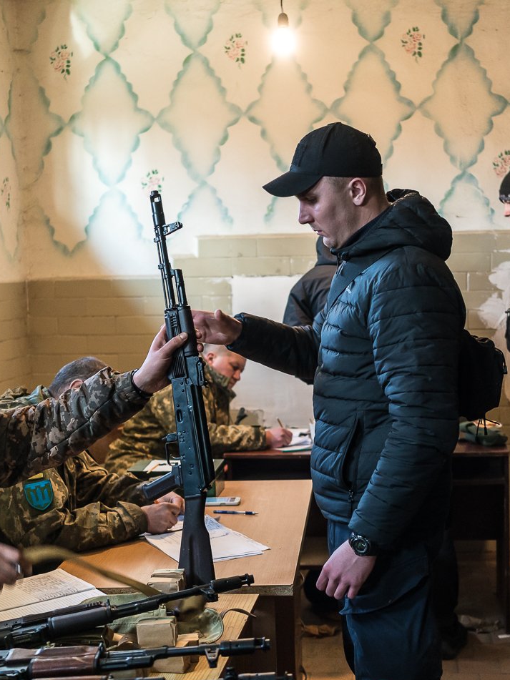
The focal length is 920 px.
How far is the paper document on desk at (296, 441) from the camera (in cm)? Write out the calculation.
Endpoints: (277, 448), (311, 448)
Actual size: about 15.0 cm
Size in pixels = 311 - 277 = 34 px
Distance from the camera = focal length * actual size / size in pixels = 920 * 15.0 / 34 = 405.9 cm
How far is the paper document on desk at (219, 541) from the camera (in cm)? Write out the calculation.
Endpoints: (149, 543), (266, 545)
Actual size: about 32.6 cm
Size in pixels = sqrt((266 - 149)^2 + (545 - 543)^2) = 117 px
Distance from the camera = focal length * actual size / size in pixels = 920 * 32.6 / 117 = 256.3 cm
